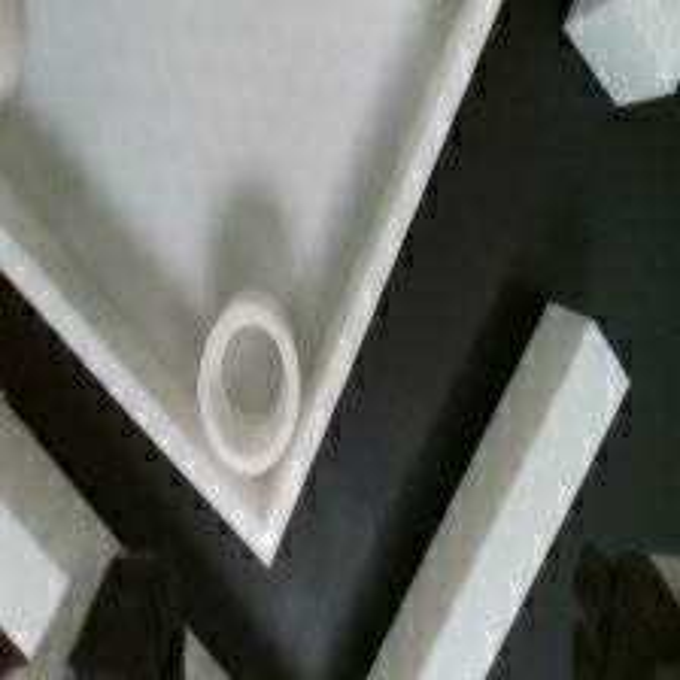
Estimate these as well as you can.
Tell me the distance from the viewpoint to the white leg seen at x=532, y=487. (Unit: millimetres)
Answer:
roughly 172mm
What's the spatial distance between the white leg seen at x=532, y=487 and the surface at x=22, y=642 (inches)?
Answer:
roughly 7.0in
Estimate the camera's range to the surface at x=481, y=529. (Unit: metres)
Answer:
roughly 0.176m
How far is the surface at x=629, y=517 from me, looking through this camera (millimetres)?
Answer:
roughly 212mm
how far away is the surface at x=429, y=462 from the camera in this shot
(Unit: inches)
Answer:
roughly 7.8in
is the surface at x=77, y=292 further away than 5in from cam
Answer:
yes
